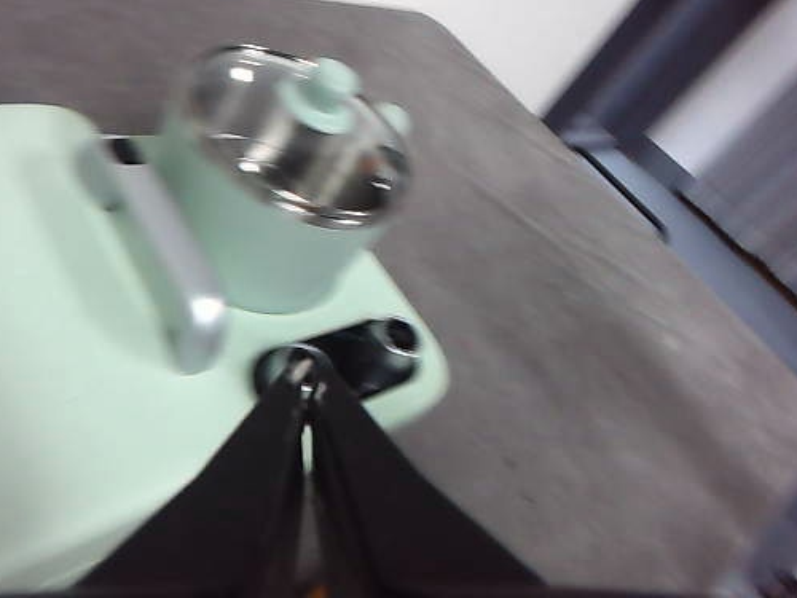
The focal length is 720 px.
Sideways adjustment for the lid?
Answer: 0.6 in to the left.
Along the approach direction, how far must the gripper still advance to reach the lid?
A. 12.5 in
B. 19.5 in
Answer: A.
